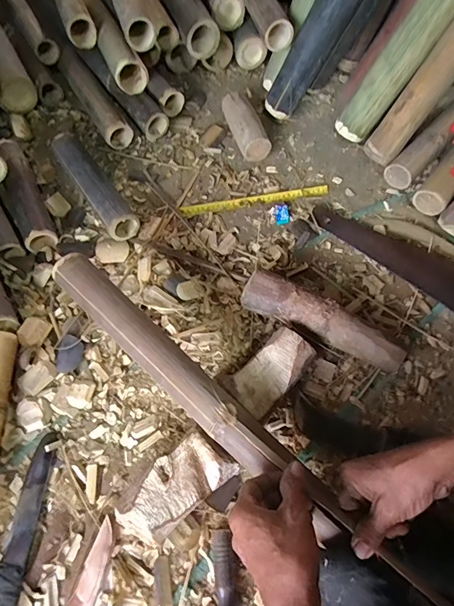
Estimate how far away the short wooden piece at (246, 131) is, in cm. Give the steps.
Edges: (229, 91), (261, 161)
Actual span ≈ 15.8 cm
Apparent span = √((261 − 229)² + (161 − 91)²) = 77 px
Focal length ≈ 390 px
Depth = focal length × actual span / apparent span = 390 × 15.8 / 77 = 80.0 cm
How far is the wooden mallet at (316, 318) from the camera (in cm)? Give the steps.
Edges: (245, 284), (405, 356)
Actual span ≈ 26.9 cm
Apparent span = √((405 − 245)² + (356 − 284)²) = 175 px
Depth = focal length × actual span / apparent span = 390 × 26.9 / 175 = 59.9 cm
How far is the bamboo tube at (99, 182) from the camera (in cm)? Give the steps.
Edges: (59, 134), (131, 238)
Actual span ≈ 24.1 cm
Apparent span = √((131 − 59)² + (238 − 134)²) = 126 px
Depth = focal length × actual span / apparent span = 390 × 24.1 / 126 = 74.6 cm
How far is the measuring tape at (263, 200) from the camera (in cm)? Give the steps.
Edges: (181, 213), (328, 190)
Actual span ≈ 29.1 cm
Apparent span = √((328 − 181)² + (213 − 190)²) = 149 px
Depth = focal length × actual span / apparent span = 390 × 29.1 / 149 = 76.2 cm
